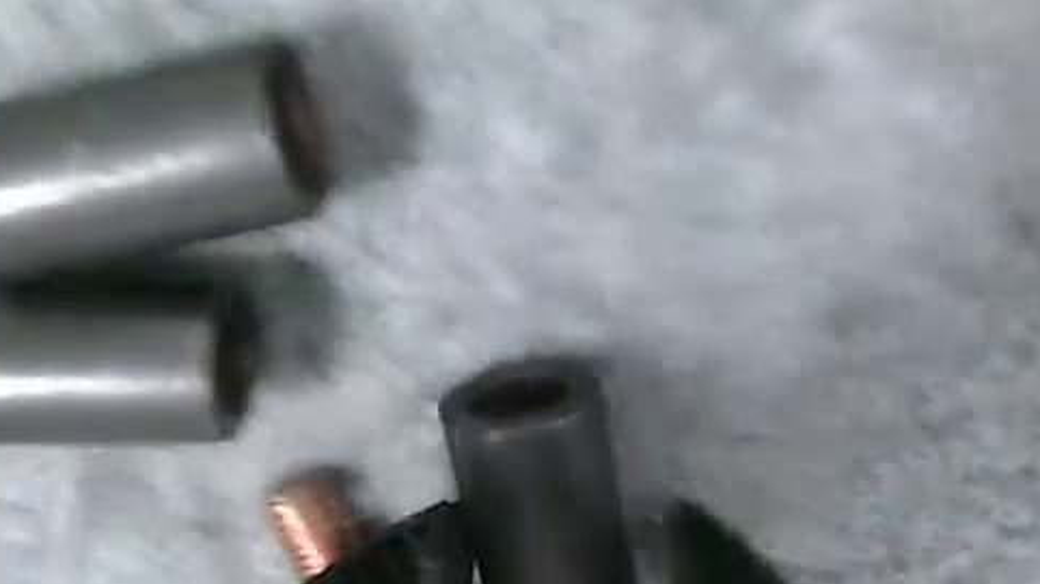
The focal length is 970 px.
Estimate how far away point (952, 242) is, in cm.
10.6
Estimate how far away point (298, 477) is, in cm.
11.9
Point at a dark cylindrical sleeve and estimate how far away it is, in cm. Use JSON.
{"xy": [527, 425], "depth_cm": 9.9}
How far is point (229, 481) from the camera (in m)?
0.119
